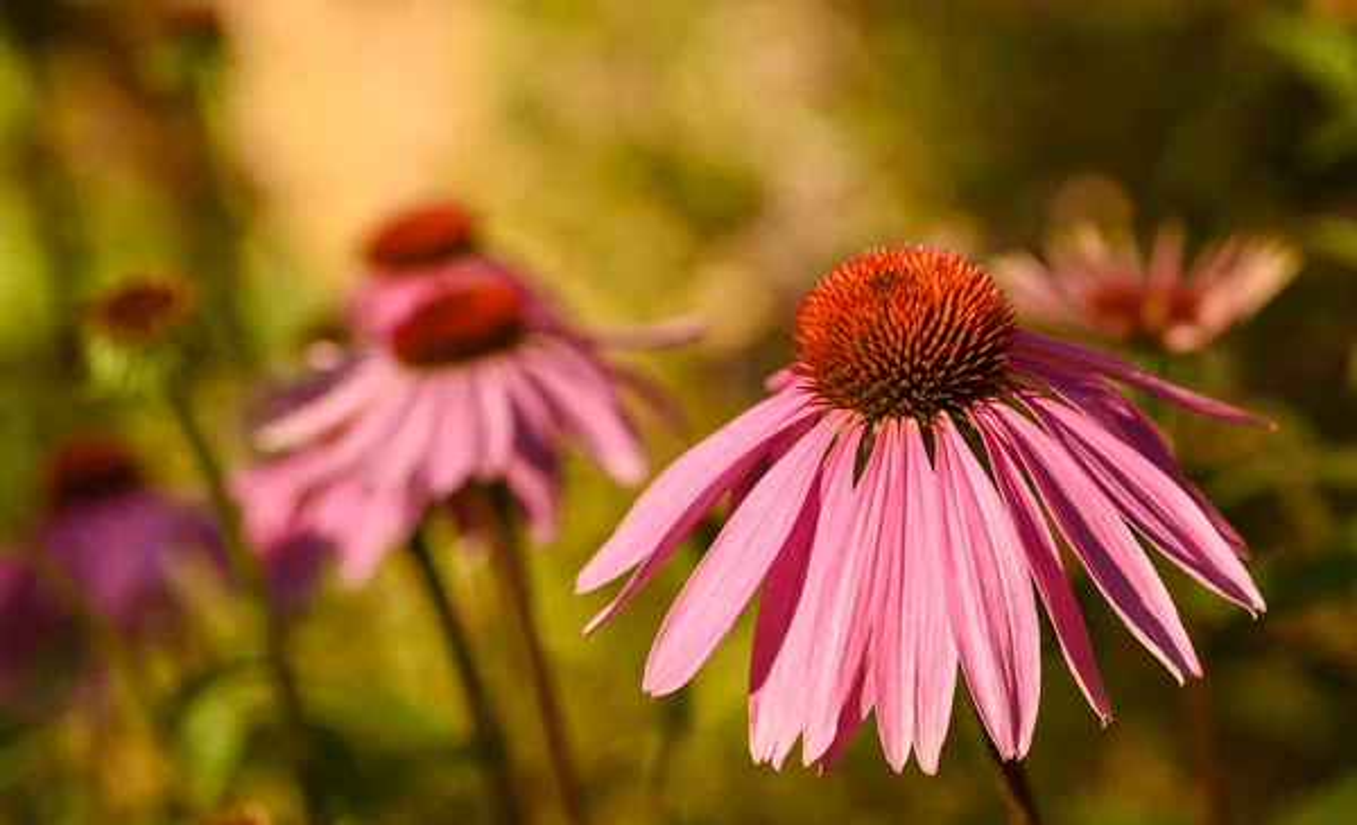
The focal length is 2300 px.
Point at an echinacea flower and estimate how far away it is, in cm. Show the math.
Position in the image: (919, 518)
Edge pixels: (593, 620), (1251, 417)
Size in the image = sqrt((1251 - 593)**2 + (620 - 417)**2) = 689 px
Actual size ~ 9.0 cm
Depth = focal length * actual size / size in the image = 2300 * 9.0 / 689 = 30.0 cm
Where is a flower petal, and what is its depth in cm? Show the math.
Position in the image: (928, 606)
Edge pixels: (910, 421), (932, 769)
Size in the image = sqrt((932 - 910)**2 + (769 - 421)**2) = 349 px
Actual size ~ 4.4 cm
Depth = focal length * actual size / size in the image = 2300 * 4.4 / 349 = 29.0 cm
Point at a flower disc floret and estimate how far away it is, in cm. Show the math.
Position in the image: (903, 335)
Edge pixels: (797, 342), (1014, 328)
Size in the image = sqrt((1014 - 797)**2 + (342 - 328)**2) = 217 px
Actual size ~ 3.1 cm
Depth = focal length * actual size / size in the image = 2300 * 3.1 / 217 = 32.9 cm
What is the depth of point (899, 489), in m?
0.301
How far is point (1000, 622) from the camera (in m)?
0.286
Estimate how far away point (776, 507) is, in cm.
30.1
